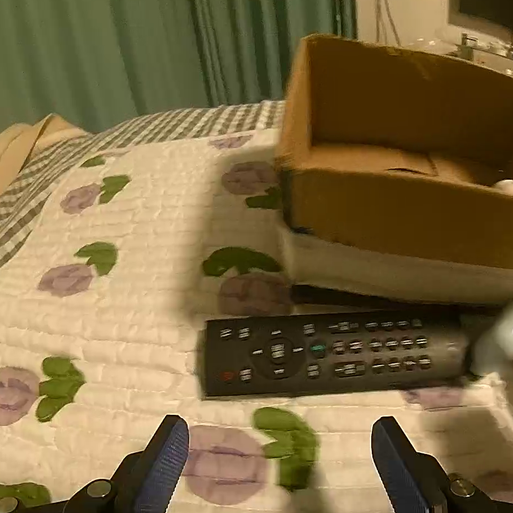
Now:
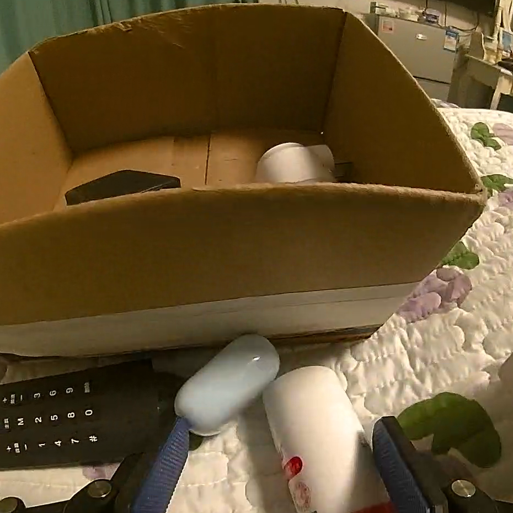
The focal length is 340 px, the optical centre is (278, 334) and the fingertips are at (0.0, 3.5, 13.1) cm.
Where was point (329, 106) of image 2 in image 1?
[511, 152]
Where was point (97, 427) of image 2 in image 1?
[427, 354]
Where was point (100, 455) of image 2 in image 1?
[419, 380]
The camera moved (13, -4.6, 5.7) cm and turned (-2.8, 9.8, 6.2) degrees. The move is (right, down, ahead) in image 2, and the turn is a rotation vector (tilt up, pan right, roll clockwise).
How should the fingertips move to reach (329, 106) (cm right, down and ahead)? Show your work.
Match in image 1: (511, 152)
Lens distortion: too large to triangulate
Estimated depth ≈ 21.0 cm
Right of the camera ≈ 3.7 cm
Down from the camera ≈ -17.0 cm
From the fingertips = (right, down, depth) - fingertips = (3.7, -17.0, 21.0) - (0.0, 3.5, 13.1) = (3.7, -20.5, 7.9) cm
Between the fingers? no
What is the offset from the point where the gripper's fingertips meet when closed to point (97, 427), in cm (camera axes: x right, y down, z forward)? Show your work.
Match in image 1: (427, 354)
Lens distortion: too large to triangulate
Estimated depth ≈ 12.8 cm
Right of the camera ≈ -7.8 cm
Down from the camera ≈ 4.0 cm
From the fingertips = (right, down, depth) - fingertips = (-7.8, 4.0, 12.8) - (0.0, 3.5, 13.1) = (-7.8, 0.5, -0.3) cm
Between the fingers? no
